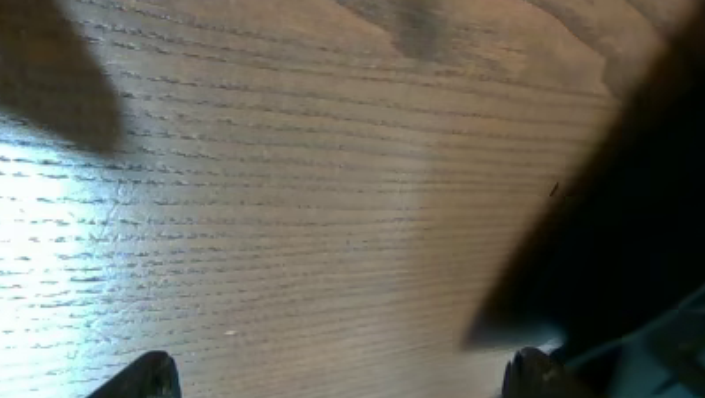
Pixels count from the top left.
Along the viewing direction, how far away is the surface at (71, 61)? Approximately 9.0cm.
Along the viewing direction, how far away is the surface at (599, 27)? Approximately 15.6cm.
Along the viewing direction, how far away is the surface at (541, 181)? Approximately 19.1cm.
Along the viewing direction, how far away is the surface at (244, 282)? Approximately 14.5cm.
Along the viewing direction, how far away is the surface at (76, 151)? Approximately 10.0cm.
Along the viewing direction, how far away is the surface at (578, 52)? Approximately 15.7cm.
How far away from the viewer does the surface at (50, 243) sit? Around 10.8cm.
